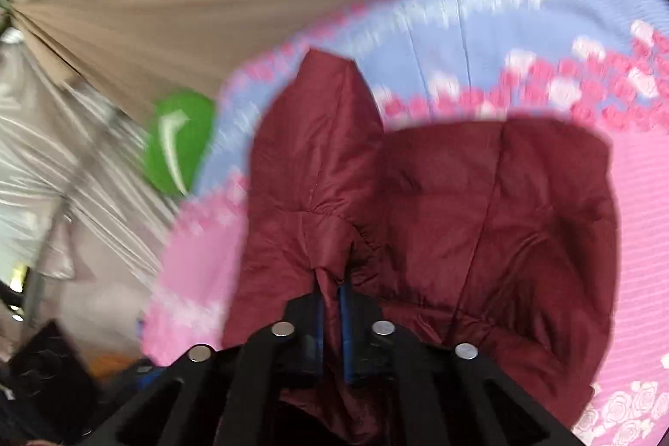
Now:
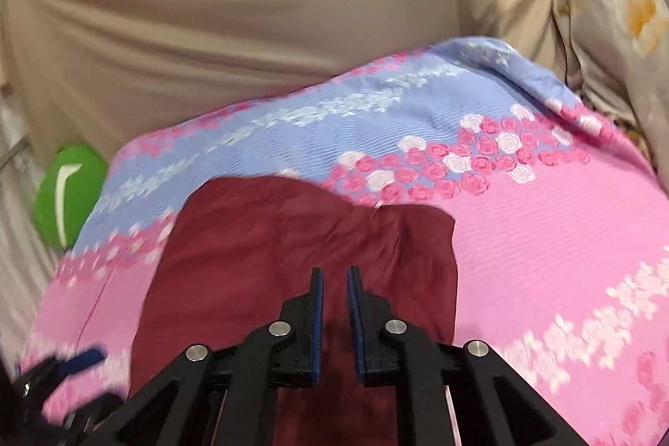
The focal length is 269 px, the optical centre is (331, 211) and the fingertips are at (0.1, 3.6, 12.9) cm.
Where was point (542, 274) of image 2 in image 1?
out of view
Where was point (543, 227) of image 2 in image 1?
out of view
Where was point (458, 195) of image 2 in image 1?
[653, 128]
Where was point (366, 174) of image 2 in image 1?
[544, 84]
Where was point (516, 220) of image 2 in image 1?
out of view
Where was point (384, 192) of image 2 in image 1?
[573, 111]
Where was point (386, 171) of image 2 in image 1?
[568, 82]
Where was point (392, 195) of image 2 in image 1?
[584, 115]
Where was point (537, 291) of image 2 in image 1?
out of view
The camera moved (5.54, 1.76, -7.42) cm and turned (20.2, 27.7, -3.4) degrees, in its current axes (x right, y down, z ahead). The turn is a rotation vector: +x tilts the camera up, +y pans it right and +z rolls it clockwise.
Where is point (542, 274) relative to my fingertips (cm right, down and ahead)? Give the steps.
Match in image 1: out of view, so can't triangulate
Depth by eye ≈ 19.1 cm
Right of the camera ≈ 19.9 cm
Down from the camera ≈ 6.0 cm
From the fingertips = (right, down, depth) - fingertips = (19.9, 6.0, 19.1) - (0.1, 3.6, 12.9) = (19.8, 2.4, 6.2) cm
Between the fingers? no
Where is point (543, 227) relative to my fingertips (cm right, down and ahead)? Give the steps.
Match in image 1: out of view, so can't triangulate
Depth by eye ≈ 22.2 cm
Right of the camera ≈ 22.8 cm
Down from the camera ≈ 1.7 cm
From the fingertips = (right, down, depth) - fingertips = (22.8, 1.7, 22.2) - (0.1, 3.6, 12.9) = (22.7, -1.9, 9.3) cm
Between the fingers? no
